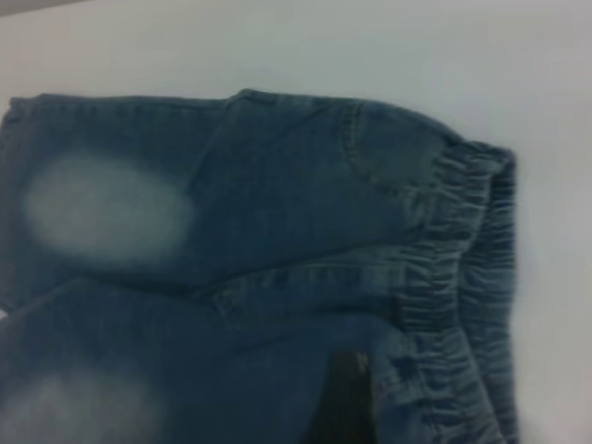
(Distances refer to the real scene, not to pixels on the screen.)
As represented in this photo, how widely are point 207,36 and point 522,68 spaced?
301 mm

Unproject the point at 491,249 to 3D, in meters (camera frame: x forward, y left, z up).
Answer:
(0.443, -0.140, -0.020)

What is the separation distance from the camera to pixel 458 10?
1.765ft

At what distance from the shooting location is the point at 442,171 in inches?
18.67

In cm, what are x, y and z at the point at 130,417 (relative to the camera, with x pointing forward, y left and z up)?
(47.3, 12.7, -15.0)

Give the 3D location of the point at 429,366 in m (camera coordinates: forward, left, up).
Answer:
(0.418, -0.090, -0.098)

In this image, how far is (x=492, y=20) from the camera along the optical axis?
0.524 meters

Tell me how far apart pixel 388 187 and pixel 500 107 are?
0.367ft

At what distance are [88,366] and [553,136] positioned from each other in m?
0.405

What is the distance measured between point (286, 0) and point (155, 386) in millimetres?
378

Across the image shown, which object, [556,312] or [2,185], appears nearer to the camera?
[556,312]

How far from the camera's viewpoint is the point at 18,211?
600 mm

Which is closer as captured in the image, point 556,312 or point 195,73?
point 556,312

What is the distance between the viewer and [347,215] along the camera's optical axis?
480 mm

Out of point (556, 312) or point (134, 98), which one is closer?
point (556, 312)

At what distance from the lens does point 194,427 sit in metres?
0.456

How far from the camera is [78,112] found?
616mm

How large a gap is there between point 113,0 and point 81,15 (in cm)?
4.2

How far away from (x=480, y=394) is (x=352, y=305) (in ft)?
0.348

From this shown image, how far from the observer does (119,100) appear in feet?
1.993

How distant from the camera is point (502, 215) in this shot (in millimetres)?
451
